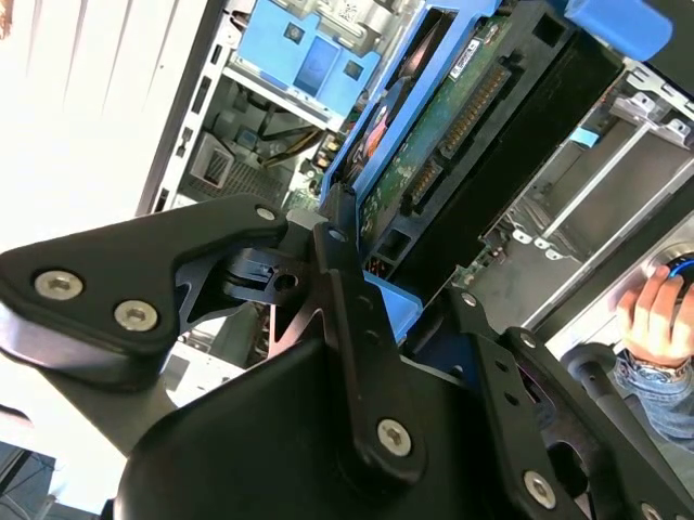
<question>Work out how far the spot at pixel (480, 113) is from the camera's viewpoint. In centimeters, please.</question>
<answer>About 10.8cm from the camera.</answer>
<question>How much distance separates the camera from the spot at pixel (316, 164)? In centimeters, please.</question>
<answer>It's roughly 45.8cm from the lens.</answer>
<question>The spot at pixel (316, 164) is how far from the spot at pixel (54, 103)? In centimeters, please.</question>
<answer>Roughly 29.2cm.</answer>
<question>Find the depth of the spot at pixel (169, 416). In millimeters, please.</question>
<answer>The spot at pixel (169, 416) sits about 62mm away.</answer>
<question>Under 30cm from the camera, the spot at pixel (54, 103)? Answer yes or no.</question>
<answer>No.</answer>
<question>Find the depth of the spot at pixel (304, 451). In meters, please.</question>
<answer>Around 0.064m.</answer>
